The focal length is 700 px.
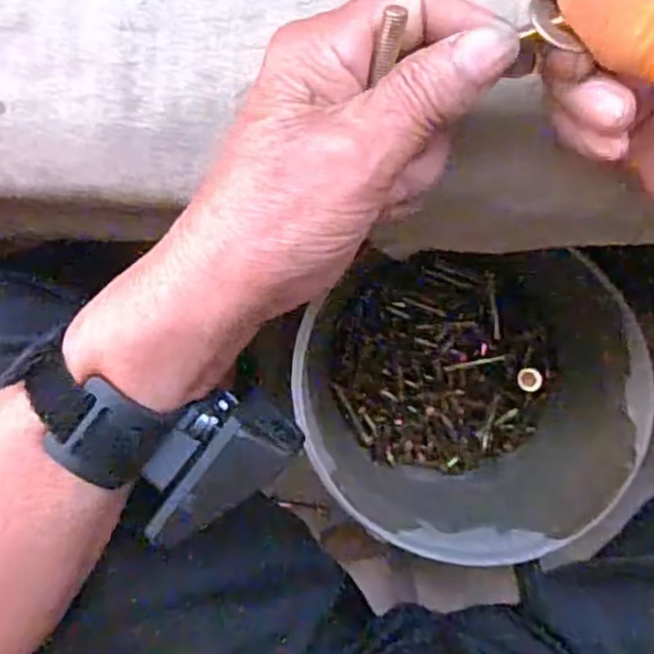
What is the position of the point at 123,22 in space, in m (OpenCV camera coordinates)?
(-0.084, -0.126, 0.272)

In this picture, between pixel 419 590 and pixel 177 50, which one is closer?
pixel 177 50

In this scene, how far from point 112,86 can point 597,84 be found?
0.598 ft

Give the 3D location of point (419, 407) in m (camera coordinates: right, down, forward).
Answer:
(0.091, 0.077, 0.737)

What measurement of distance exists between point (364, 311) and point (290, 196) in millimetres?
503

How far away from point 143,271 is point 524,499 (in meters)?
0.597

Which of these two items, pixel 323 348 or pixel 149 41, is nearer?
pixel 149 41

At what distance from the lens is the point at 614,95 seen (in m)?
0.209

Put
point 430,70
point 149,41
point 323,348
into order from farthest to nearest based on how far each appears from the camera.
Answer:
point 323,348, point 149,41, point 430,70

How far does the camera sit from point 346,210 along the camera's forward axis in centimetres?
20.9

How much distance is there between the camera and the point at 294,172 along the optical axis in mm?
205

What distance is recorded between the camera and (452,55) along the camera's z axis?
20.7cm

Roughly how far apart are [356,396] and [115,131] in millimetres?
487

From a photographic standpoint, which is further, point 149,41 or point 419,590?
point 419,590

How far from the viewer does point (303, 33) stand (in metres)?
0.207

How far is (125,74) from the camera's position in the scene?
27.3cm

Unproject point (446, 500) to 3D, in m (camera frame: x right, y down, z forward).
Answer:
(0.118, 0.170, 0.752)

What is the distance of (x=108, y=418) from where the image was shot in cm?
24.1

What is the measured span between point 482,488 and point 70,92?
1.967 ft

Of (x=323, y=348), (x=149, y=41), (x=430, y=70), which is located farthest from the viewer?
(x=323, y=348)

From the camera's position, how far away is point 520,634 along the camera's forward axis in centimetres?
45.2

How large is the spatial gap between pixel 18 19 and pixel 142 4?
0.051 meters

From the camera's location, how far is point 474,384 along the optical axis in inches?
28.79
